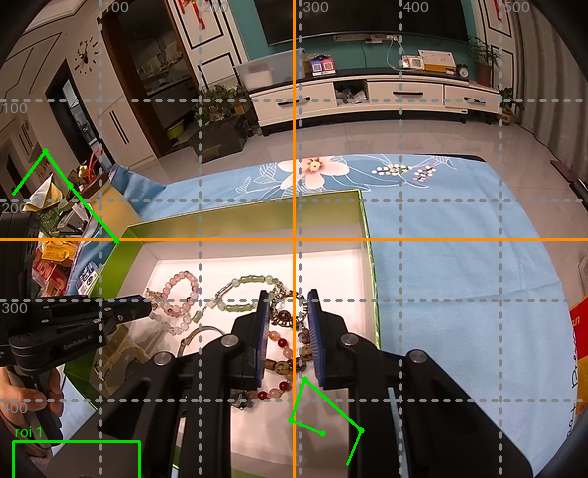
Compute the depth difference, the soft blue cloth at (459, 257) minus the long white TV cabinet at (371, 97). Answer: -1.107 m
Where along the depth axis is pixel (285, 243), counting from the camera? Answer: 0.219 m
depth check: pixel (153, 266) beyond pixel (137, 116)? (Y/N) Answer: N
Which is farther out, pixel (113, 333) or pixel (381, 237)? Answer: pixel (381, 237)
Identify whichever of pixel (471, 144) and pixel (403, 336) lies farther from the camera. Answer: pixel (471, 144)
